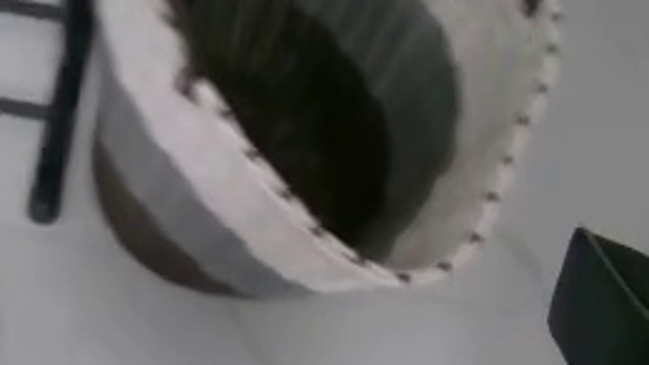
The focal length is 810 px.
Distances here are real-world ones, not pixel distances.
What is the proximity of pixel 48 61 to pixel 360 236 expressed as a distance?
1.529ft

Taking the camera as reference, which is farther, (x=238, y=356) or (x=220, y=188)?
(x=238, y=356)

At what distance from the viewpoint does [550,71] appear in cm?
66.3

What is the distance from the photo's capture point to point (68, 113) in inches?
38.89

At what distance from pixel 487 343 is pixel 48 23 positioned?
2.313 ft

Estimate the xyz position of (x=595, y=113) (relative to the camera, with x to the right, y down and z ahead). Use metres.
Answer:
(0.385, -0.094, 1.267)

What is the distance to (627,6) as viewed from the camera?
1.365m

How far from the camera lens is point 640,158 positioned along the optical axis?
49.69 inches

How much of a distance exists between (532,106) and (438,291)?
47.3cm

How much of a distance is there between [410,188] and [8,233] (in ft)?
1.548

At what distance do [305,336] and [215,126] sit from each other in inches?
19.24

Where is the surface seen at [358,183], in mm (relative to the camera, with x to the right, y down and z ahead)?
(36, 3, 961)

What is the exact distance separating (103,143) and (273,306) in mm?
305

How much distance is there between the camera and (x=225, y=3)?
3.257 ft

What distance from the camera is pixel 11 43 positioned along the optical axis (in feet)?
3.342

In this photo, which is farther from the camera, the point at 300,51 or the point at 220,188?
the point at 300,51

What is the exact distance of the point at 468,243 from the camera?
1.965 ft

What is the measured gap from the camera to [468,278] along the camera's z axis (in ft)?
3.602

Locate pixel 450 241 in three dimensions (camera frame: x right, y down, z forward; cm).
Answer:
(9.1, 4.5, 62.2)

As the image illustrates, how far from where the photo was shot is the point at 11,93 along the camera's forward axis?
0.993m
